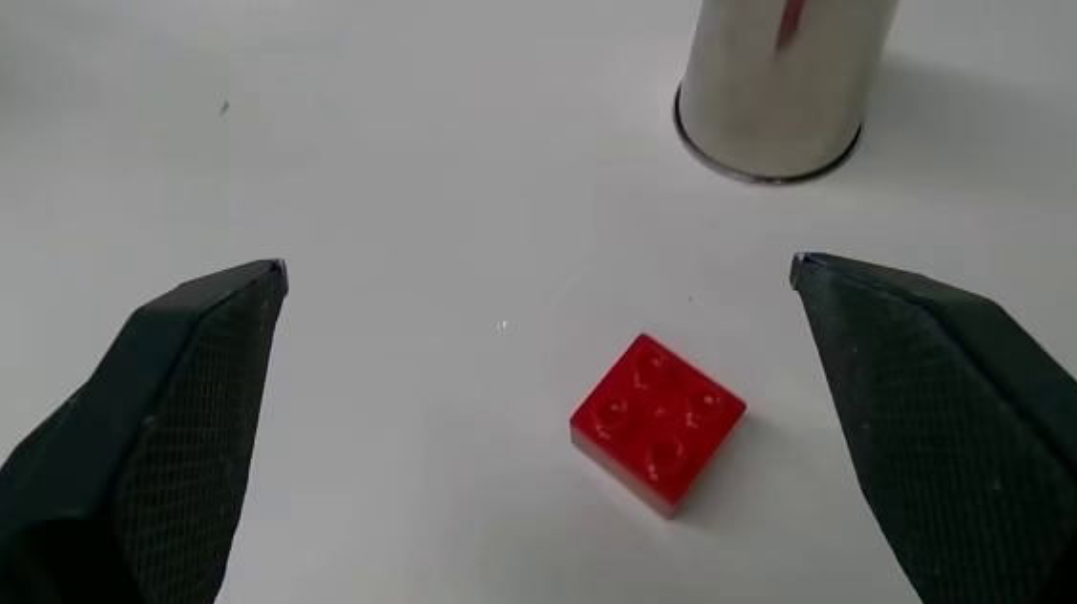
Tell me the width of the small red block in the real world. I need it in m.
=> 0.031 meters
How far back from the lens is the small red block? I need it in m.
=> 0.176 meters, roughly.
